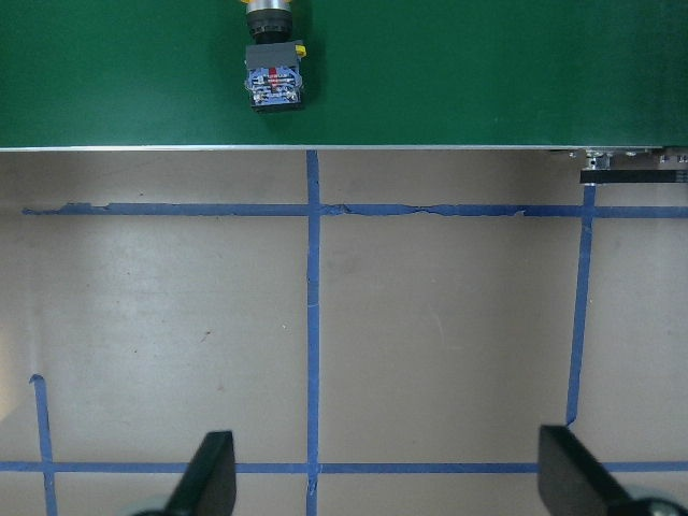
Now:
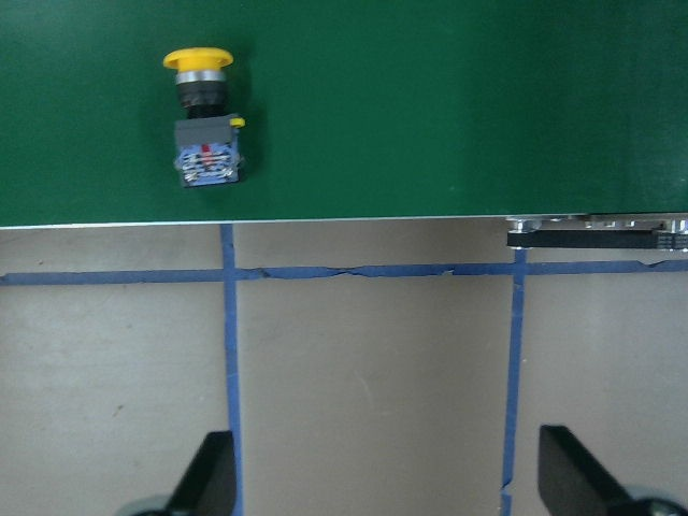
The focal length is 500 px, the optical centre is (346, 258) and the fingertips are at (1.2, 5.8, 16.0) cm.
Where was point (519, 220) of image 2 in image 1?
[596, 154]
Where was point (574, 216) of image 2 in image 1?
[650, 149]
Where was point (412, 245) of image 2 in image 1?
[487, 185]
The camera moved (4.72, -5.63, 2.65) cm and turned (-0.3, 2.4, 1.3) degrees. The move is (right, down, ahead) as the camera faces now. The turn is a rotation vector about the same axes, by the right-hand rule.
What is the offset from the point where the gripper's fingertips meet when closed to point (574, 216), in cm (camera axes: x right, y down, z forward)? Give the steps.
Same point in image 1: (650, 149)
Lens distortion: small
Corrected for the turn = (650, 149) rotated by (0.3, -2.4, -1.3) degrees = (620, 142)
Parallax in y = 142 - 216 = -74 px
Pixels from centre = 142 - 258 = -116 px
Depth = (focal length * move down - pixels from centre * move ahead) / parallax = (500 * (-5.63) - (-116) * 2.65) / (-74) = (-2815 - (-307.4)) / (-74) = -2507.6 / (-74) = 33.9 cm
Right of the camera = (x - centre x) * depth / focal length = (574 - 346) * 33.9 / 500 = 15.5 cm
Down from the camera = (y - centre y) * depth / focal length = (216 - 258) * 33.9 / 500 = -2.8 cm
Offset = (right, down, depth) - fingertips = (15.5, -2.8, 33.9) - (1.2, 5.8, 16.0) = (14.3, -8.6, 17.9) cm
Would the fingertips close on that exact spot? no
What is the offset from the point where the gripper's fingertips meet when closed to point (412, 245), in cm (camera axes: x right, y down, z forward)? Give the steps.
Same point in image 1: (487, 185)
Lens distortion: small
Corrected for the turn = (487, 185) rotated by (0.3, -2.4, -1.3) degrees = (463, 180)
Parallax in y = 180 - 245 = -65 px
Pixels from centre = 180 - 258 = -78 px
Depth = (focal length * move down - pixels from centre * move ahead) / parallax = (500 * (-5.63) - (-78) * 2.65) / (-65) = (-2815 - (-206.7)) / (-65) = -2608.3 / (-65) = 40.1 cm
Right of the camera = (x - centre x) * depth / focal length = (412 - 346) * 40.1 / 500 = 5.3 cm
Down from the camera = (y - centre y) * depth / focal length = (245 - 258) * 40.1 / 500 = -1.0 cm
Offset = (right, down, depth) - fingertips = (5.3, -1.0, 40.1) - (1.2, 5.8, 16.0) = (4.1, -6.8, 24.1) cm
Would the fingertips close on that exact spot? no
